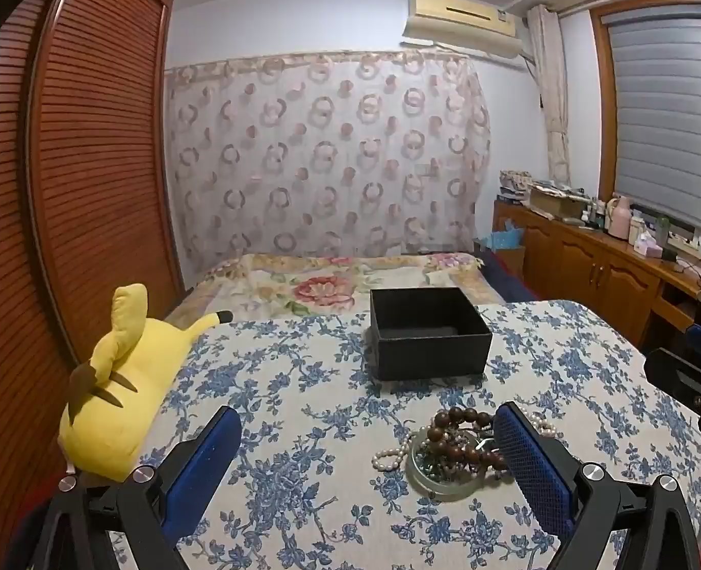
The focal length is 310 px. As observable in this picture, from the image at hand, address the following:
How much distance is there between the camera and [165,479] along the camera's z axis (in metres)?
0.06

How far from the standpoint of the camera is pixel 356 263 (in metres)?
1.51

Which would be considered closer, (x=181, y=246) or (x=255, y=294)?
(x=255, y=294)

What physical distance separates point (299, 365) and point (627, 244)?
5.808ft

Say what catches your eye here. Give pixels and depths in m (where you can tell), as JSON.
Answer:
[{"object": "bed", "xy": [338, 276], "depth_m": 1.385}, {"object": "wooden beads", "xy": [461, 439], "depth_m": 0.232}, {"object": "wooden wardrobe", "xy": [61, 176]}, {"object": "yellow plush toy", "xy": [114, 384], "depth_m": 0.440}]

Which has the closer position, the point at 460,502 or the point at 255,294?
the point at 460,502

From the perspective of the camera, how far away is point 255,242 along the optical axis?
218.4 centimetres

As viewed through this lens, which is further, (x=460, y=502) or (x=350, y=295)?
(x=350, y=295)

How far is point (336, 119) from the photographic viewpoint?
193.1 cm

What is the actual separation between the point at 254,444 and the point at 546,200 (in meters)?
2.00

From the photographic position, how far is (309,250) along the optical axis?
2.25 metres

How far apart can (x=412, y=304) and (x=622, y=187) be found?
198.8 centimetres

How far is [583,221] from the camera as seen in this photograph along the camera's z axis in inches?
58.67

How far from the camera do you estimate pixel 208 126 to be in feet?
6.01

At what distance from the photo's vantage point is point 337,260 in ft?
5.06

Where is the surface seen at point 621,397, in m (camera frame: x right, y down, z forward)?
(0.335, 0.129, 0.261)

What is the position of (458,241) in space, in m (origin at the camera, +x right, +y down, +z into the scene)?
(0.818, -0.348, 2.299)

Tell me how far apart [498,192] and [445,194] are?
1.579ft
